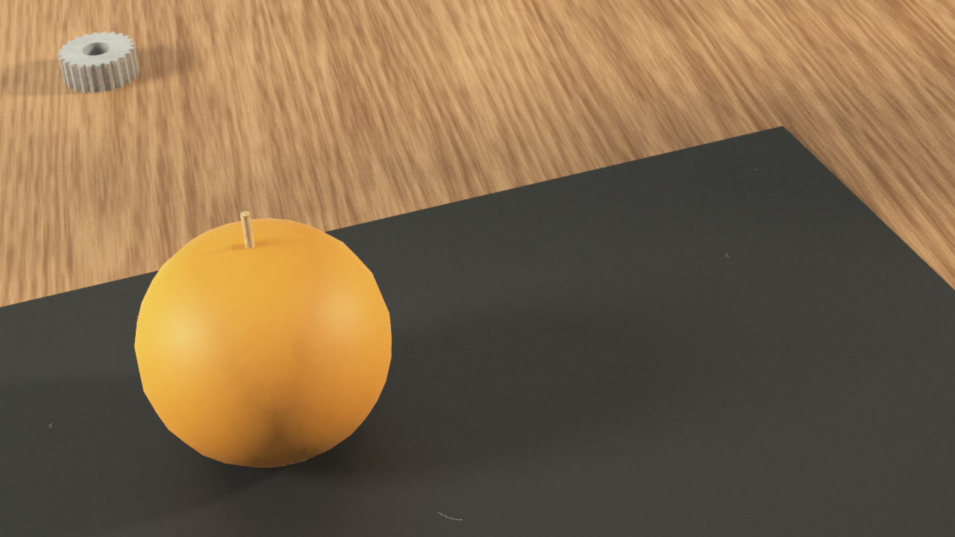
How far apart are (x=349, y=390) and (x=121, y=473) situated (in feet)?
0.249

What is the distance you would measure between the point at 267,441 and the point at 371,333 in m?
0.039

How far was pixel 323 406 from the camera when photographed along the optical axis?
1.381ft

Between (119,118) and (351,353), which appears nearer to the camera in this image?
(351,353)

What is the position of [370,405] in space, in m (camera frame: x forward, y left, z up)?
(0.439, 0.029, -0.037)

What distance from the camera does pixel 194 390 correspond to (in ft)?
1.365

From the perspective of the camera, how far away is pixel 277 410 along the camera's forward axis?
41.6 centimetres

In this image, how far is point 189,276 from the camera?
1.388 feet

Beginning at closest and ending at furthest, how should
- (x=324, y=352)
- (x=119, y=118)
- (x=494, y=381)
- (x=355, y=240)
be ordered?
(x=324, y=352) → (x=494, y=381) → (x=355, y=240) → (x=119, y=118)

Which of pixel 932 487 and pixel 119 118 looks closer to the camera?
pixel 932 487

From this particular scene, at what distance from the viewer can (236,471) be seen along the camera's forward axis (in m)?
0.451

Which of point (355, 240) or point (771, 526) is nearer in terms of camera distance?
point (771, 526)

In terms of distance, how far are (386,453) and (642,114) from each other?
8.06 inches

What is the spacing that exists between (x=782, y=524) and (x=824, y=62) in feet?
0.852

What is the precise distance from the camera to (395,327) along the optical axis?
50.2 centimetres

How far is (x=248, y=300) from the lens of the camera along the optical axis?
0.414m

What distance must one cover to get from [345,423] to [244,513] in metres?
0.038

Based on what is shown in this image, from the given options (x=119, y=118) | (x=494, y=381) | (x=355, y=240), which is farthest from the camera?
(x=119, y=118)

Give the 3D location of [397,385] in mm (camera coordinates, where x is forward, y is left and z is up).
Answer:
(479, 24, -35)

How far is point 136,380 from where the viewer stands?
1.596ft

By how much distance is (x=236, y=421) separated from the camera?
41.7 centimetres

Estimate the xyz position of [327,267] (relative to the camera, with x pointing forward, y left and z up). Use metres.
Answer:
(0.427, 0.040, 0.000)
